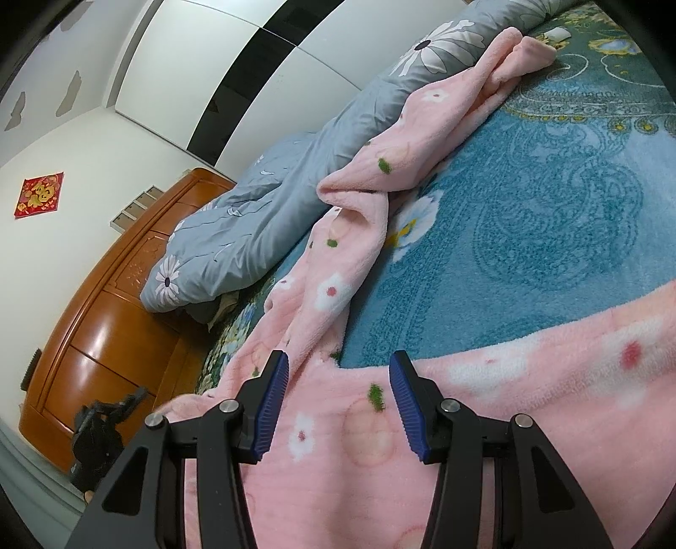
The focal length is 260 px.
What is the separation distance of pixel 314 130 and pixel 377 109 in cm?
130.7

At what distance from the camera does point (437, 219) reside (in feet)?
0.64

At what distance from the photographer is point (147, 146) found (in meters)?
1.32

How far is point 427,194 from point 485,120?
109mm

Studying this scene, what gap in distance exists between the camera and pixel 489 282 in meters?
0.13

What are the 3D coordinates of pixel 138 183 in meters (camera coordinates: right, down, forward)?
(-1.233, -0.667, 1.160)

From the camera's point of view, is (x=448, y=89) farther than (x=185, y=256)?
No

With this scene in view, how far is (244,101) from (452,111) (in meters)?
1.68

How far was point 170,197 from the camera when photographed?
113.4 cm

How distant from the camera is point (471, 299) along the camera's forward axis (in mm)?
132

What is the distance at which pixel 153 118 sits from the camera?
129.2cm

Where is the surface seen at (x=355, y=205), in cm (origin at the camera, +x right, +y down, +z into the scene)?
(1.8, -8.2, 24.1)

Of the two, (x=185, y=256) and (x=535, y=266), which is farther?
(x=185, y=256)

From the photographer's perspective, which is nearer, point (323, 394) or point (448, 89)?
point (323, 394)

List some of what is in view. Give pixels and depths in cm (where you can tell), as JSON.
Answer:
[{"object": "pink fleece garment", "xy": [346, 460], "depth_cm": 12.5}, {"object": "teal floral bed cover", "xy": [549, 202], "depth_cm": 10.5}, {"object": "wooden headboard", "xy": [105, 321]}]

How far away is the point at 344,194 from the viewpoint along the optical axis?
0.25 m

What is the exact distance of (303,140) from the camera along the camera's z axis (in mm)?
1146

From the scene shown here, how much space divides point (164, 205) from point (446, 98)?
137.4 centimetres
